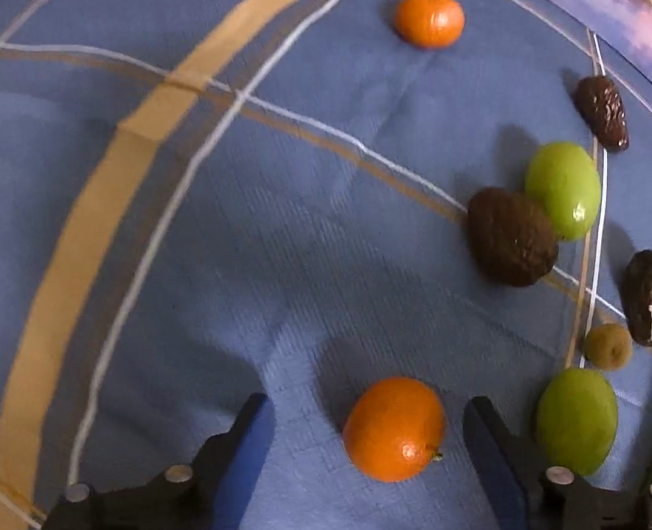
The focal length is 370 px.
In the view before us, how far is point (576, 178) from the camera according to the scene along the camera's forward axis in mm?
135

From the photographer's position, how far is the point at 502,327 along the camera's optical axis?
144 mm

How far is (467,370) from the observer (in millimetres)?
137

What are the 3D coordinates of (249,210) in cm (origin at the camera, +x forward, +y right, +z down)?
(14.3, -3.0, -2.1)

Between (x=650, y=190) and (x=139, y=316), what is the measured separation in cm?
31.4

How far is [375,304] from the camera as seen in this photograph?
0.139 m

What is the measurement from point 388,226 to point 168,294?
9.0 centimetres

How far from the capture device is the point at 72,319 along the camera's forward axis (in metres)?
0.122

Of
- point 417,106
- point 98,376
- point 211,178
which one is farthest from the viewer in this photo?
point 417,106

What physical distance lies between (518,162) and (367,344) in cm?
12.4

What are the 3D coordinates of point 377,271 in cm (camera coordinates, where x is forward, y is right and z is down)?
(14.3, 2.0, 0.2)

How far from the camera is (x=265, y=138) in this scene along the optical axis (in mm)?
152

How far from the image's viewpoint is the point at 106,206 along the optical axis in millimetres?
135

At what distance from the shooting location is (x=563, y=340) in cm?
14.7

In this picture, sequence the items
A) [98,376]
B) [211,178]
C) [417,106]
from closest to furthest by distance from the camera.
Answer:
1. [98,376]
2. [211,178]
3. [417,106]

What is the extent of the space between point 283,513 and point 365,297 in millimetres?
88

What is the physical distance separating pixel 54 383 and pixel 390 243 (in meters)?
0.149

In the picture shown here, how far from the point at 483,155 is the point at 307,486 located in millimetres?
167

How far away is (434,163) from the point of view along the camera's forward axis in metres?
0.161

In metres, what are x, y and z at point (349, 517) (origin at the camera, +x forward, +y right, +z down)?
(0.115, 0.007, 0.093)

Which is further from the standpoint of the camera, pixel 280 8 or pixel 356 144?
pixel 280 8

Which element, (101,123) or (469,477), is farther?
(101,123)
